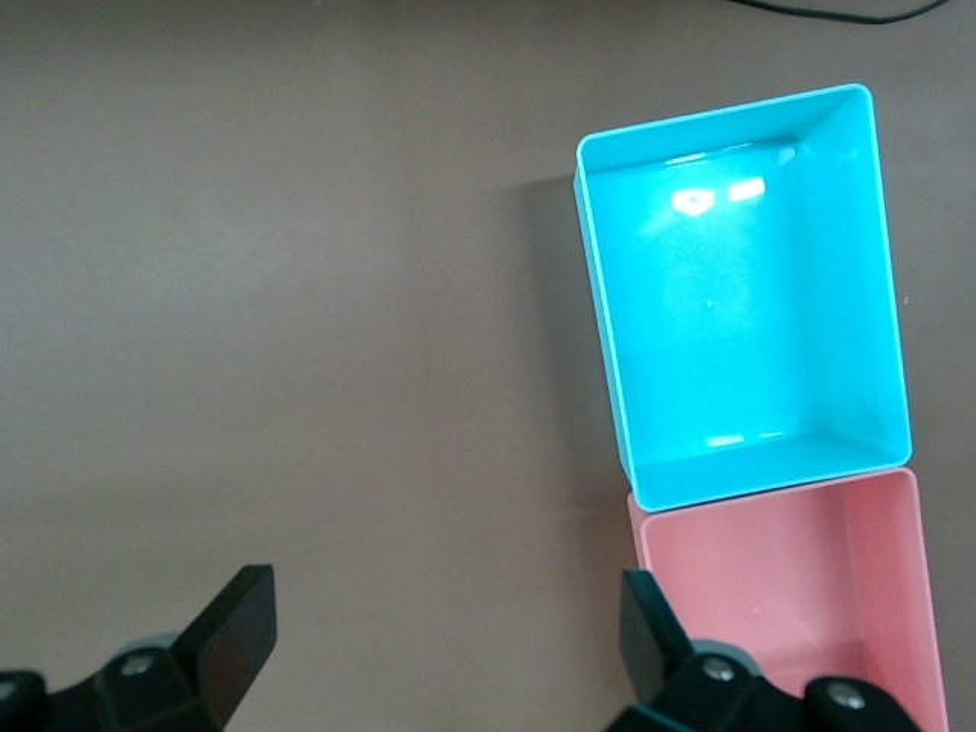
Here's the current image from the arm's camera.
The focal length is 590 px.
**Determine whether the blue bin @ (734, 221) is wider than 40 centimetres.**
No.

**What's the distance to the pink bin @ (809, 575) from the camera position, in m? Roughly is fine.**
0.61 metres.

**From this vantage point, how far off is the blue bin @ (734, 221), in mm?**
578 millimetres.

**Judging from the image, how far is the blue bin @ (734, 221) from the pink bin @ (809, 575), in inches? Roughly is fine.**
15 inches.

